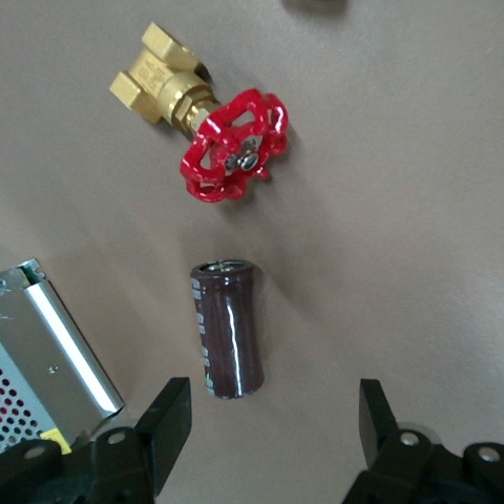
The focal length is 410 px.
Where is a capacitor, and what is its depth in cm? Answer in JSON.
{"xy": [223, 284], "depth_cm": 18.2}
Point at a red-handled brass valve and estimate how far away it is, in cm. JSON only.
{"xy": [238, 133], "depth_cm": 15.1}
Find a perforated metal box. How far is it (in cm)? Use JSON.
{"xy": [34, 380], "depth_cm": 19.5}
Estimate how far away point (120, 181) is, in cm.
20.3
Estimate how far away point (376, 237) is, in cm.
19.5
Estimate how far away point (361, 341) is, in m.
0.208
